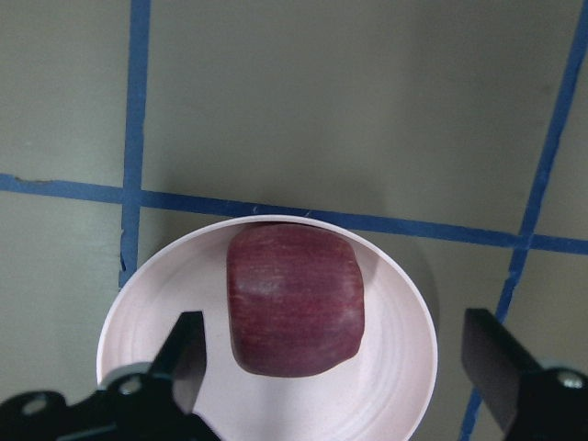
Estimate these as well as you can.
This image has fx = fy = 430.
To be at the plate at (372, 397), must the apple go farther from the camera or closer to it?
Farther
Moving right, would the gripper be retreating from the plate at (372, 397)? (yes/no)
No
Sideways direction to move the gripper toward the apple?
Left
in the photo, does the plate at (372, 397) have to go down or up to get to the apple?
Up
